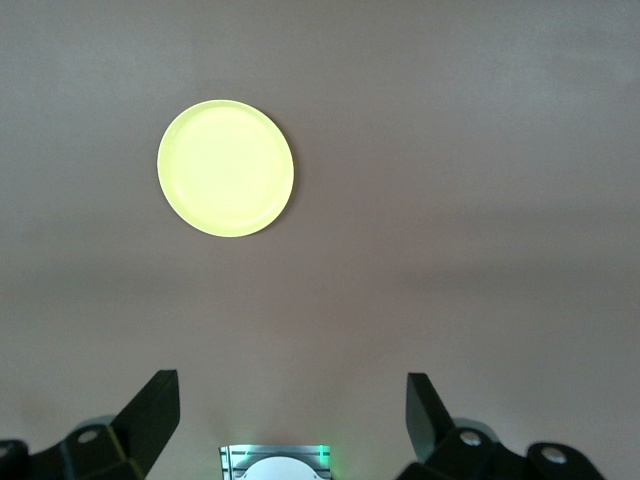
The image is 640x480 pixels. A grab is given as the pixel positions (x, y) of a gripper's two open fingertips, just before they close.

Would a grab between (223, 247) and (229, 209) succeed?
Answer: Yes

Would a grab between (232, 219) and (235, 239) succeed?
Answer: Yes

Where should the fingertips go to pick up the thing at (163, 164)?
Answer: [[249, 213], [261, 235]]

